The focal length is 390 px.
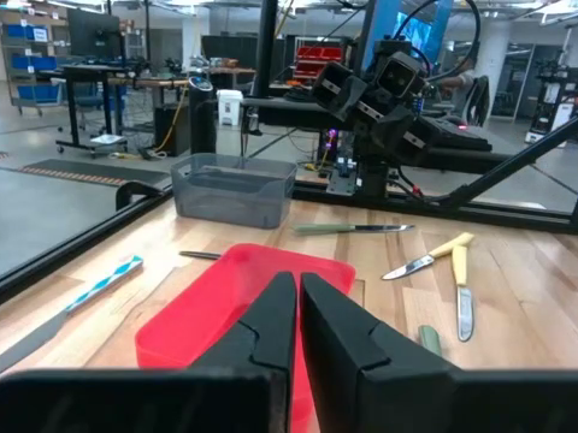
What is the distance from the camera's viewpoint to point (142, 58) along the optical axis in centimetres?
477.5

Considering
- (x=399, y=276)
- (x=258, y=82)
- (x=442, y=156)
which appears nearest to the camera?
(x=399, y=276)

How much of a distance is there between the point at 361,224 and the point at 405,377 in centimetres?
63.2

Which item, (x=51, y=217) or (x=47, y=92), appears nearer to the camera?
(x=51, y=217)

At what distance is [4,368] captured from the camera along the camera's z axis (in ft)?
0.98

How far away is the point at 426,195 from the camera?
752mm

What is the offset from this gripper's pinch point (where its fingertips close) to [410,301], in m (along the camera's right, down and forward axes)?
(0.134, 0.076, 0.341)

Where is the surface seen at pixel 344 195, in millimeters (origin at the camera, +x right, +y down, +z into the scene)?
(105, -40, 751)

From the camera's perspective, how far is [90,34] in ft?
12.94

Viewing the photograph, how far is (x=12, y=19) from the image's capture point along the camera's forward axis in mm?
4831

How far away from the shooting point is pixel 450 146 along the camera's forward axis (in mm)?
1060

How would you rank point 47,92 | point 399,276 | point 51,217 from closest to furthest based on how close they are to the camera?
point 399,276
point 51,217
point 47,92

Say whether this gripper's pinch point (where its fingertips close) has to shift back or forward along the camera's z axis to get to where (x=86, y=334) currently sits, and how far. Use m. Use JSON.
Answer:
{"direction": "forward", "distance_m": 0.237}

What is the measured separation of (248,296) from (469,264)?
32.9 cm

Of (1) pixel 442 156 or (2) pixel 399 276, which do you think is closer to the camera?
(2) pixel 399 276

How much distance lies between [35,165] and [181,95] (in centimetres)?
192.3

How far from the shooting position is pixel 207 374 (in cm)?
3.5

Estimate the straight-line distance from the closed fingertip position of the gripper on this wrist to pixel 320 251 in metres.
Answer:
0.45

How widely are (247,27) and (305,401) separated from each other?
207.86 inches

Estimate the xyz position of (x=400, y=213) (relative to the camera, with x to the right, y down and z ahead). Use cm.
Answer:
(20.3, -0.5, 73.2)

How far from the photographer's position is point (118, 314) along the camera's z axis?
0.38 meters

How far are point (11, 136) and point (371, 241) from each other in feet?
19.12

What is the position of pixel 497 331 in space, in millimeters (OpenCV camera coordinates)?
(213, 118, 411)

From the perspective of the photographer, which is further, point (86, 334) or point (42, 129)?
point (42, 129)

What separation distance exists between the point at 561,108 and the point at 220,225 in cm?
602.2

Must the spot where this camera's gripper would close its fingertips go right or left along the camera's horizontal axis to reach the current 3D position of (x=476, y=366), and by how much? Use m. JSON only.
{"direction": "right", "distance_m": 0.164}

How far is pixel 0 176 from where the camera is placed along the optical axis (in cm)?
346.4
